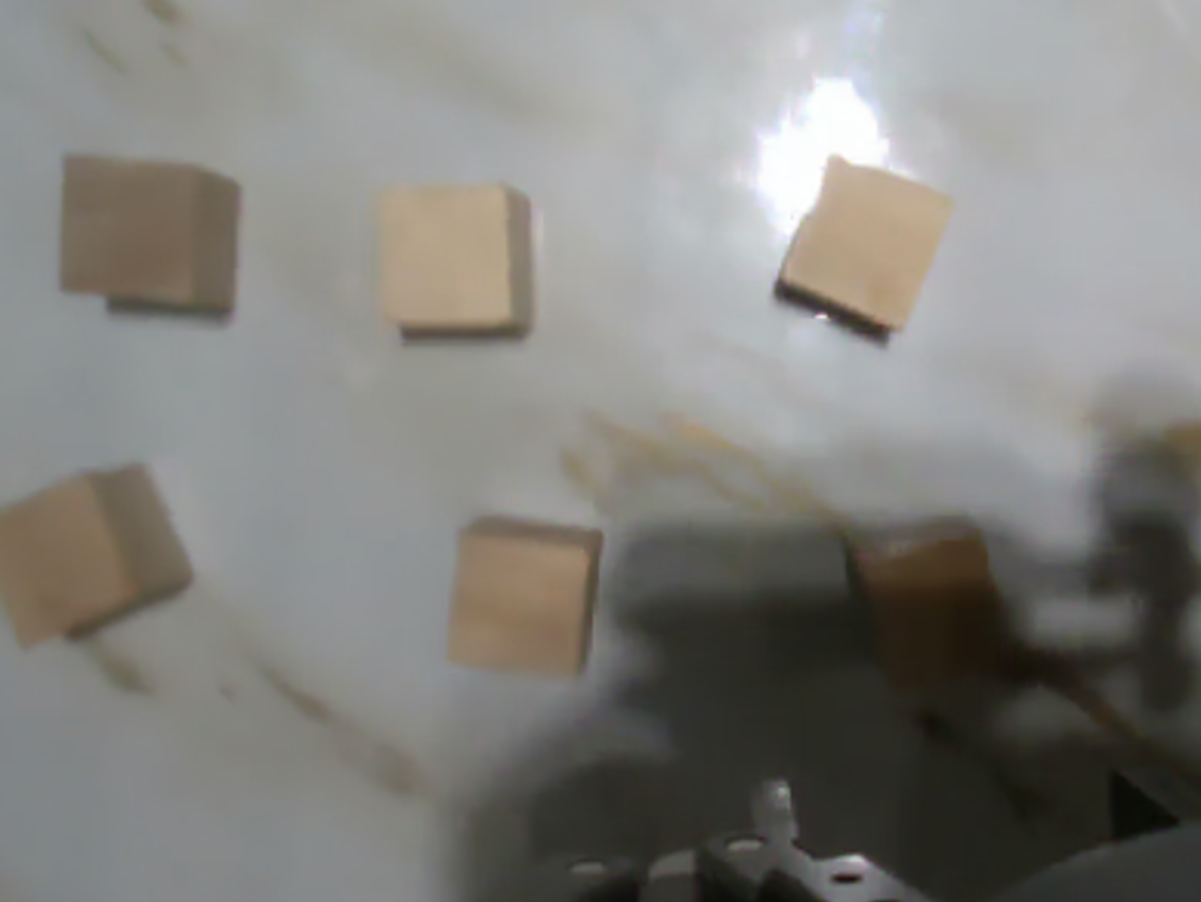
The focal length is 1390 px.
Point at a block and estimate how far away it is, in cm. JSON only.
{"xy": [78, 545], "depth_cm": 31.2}
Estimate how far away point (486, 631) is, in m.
0.313
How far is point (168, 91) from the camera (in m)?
0.334
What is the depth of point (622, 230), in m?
0.335
